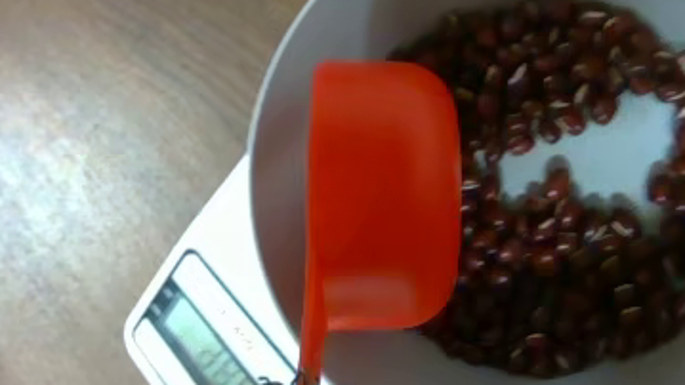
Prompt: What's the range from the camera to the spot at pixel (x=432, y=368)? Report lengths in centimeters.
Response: About 17 centimeters.

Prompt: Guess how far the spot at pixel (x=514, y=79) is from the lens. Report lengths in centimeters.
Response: About 18 centimeters.

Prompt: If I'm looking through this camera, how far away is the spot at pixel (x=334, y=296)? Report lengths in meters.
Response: About 0.11 meters.

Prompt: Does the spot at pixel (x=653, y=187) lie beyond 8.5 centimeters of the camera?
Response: Yes.

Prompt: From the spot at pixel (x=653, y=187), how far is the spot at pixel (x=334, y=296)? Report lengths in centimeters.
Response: About 11 centimeters.

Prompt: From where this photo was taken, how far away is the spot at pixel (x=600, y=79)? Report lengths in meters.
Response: About 0.17 meters.

